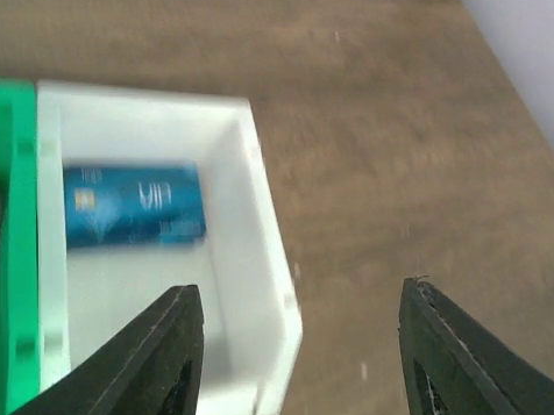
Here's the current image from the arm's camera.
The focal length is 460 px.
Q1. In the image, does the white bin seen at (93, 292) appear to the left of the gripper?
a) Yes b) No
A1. a) Yes

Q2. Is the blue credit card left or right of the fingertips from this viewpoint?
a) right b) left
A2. b) left

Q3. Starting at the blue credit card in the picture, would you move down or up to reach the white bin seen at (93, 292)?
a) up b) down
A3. b) down

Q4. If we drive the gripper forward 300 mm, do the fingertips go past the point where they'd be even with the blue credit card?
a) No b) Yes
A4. b) Yes

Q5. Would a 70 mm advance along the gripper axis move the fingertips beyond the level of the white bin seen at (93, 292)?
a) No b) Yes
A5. a) No

